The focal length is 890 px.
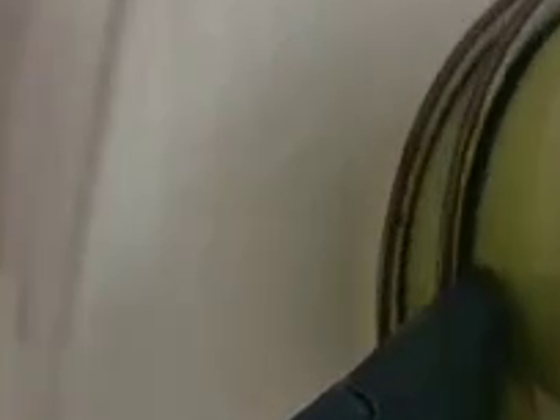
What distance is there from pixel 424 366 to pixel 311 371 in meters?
0.103

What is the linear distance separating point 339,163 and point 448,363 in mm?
107

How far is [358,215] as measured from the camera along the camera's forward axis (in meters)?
0.184

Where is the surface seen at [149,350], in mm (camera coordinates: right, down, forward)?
(-21, 24, 169)

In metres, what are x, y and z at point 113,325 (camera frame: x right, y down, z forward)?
(-0.027, 0.020, 0.167)

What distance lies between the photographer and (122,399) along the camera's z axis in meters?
0.167

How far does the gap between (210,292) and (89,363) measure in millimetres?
23

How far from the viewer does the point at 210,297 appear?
17.3 centimetres

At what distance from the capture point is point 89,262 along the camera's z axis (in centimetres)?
16.6

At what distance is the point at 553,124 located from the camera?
0.338ft

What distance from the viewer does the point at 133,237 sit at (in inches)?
6.64

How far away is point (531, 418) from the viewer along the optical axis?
101 mm

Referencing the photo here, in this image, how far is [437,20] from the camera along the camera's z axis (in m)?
0.192

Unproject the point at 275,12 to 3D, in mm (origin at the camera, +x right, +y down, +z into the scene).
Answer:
(0, -39, 179)

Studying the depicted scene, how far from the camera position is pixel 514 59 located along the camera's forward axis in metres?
0.114

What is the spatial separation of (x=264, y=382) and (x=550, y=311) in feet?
0.288

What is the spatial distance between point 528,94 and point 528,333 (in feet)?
0.099
